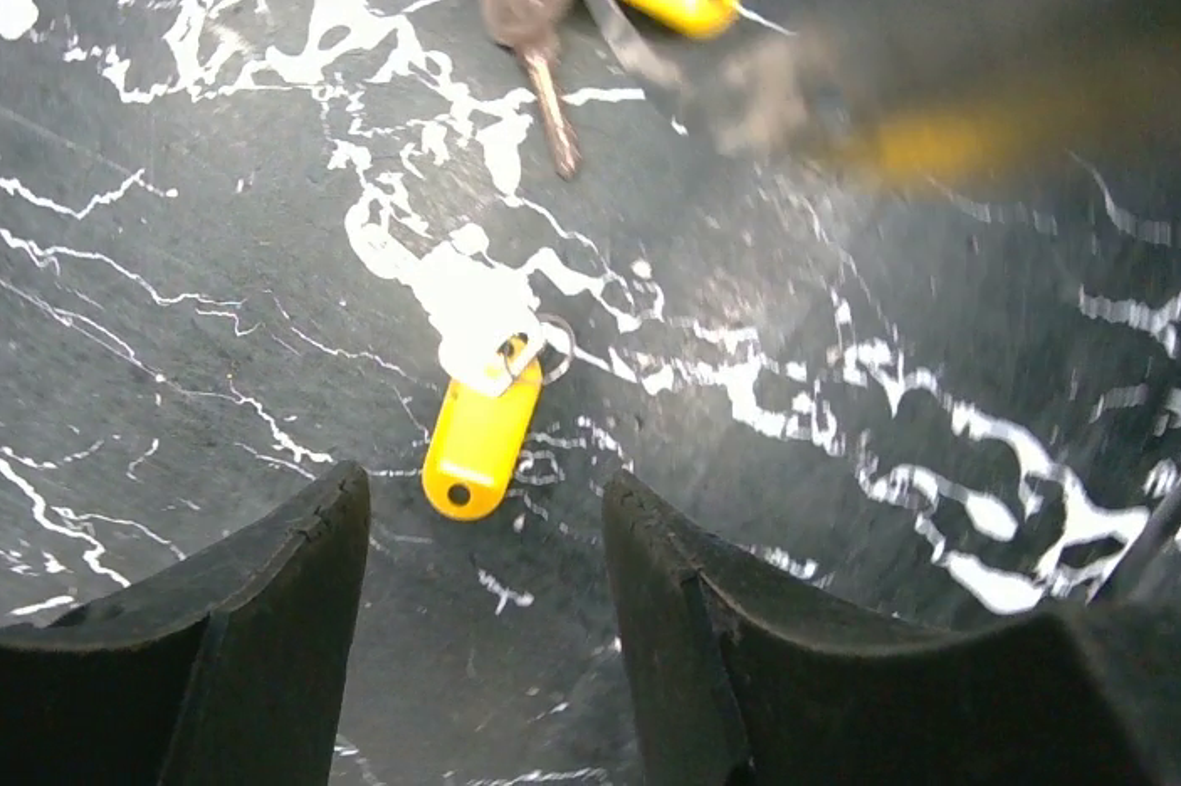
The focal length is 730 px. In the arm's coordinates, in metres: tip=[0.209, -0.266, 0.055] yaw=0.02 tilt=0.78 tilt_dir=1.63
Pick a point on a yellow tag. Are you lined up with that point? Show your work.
Yellow tag: at (479, 432)
Where the gripper would land, going straight down: (489, 445)
Gap right in the picture ≈ -0.002 m
Gap up in the picture ≈ 0.003 m
Picture right, in the arm's axes = (cos(yaw), sin(yaw)) = (cos(0.02), sin(0.02)) = (1.000, 0.020)
Picture up, in the arm's axes = (-sin(yaw), cos(yaw)) = (-0.020, 1.000)
Move = gap right × picture right + gap up × picture up = -0.002 × (1.000, 0.020) + 0.003 × (-0.020, 1.000) = (-0.002, 0.003) m
New position = tip + move = (0.209, -0.266) + (-0.002, 0.003) = (0.207, -0.263) m
Distance to move = √((-0.002)² + 0.003²) = 0.004 m
Lined up (within 0.02 m)? 0.004 < 0.02, so yes
